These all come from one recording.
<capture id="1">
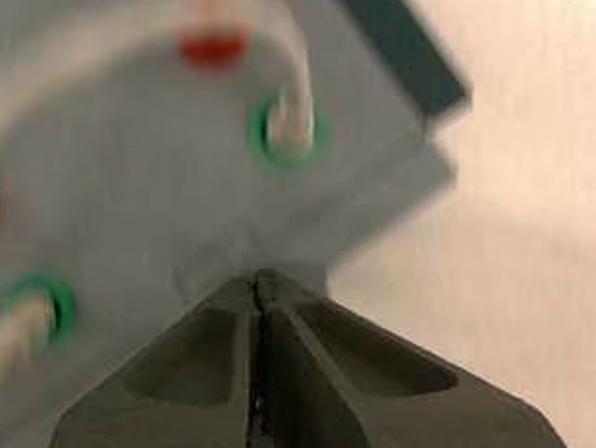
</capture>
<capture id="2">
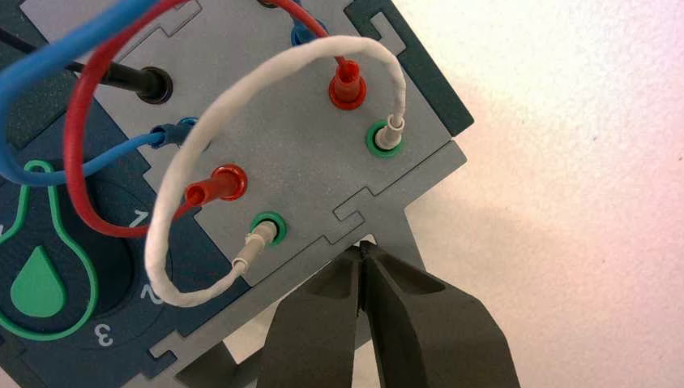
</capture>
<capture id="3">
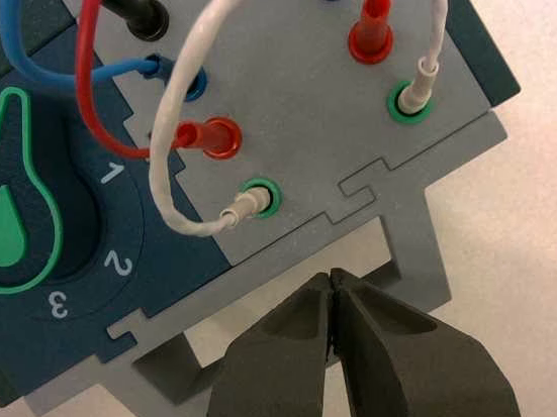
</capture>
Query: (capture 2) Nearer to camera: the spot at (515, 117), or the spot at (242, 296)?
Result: spot at (242, 296)
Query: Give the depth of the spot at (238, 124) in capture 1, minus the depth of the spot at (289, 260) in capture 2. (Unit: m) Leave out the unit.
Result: 0.082
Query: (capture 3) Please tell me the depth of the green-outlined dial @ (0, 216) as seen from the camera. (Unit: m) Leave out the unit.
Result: 0.136
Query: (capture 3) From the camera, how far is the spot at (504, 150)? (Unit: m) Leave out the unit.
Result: 0.207
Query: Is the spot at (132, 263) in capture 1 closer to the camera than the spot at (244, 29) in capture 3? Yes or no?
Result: No.
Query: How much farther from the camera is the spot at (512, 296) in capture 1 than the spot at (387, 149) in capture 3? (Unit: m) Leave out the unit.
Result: 0.110
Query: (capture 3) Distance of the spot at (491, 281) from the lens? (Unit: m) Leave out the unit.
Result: 0.215
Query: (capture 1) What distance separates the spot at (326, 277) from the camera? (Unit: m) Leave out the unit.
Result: 0.239
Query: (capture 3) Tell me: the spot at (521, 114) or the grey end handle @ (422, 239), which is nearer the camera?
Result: grey end handle @ (422, 239)
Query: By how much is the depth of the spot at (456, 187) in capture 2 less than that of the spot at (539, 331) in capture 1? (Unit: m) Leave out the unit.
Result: 0.037
